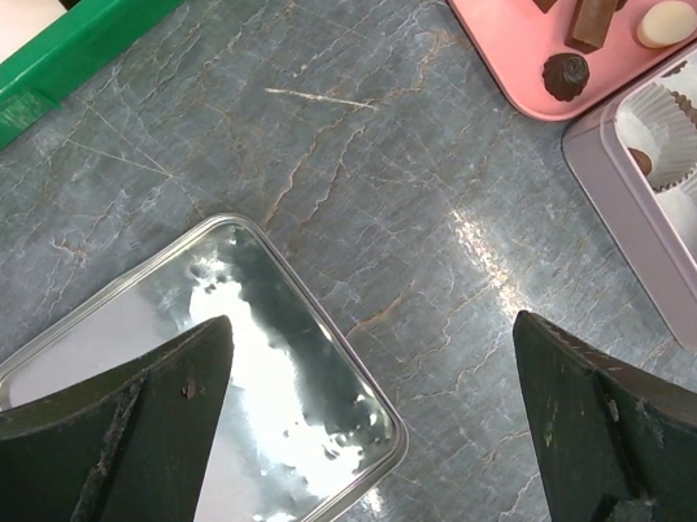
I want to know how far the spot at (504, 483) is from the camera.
Around 32.0 cm.

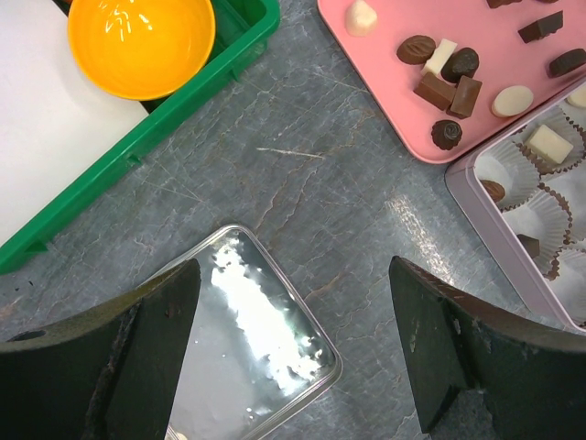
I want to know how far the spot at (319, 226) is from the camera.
Around 35.5 cm.

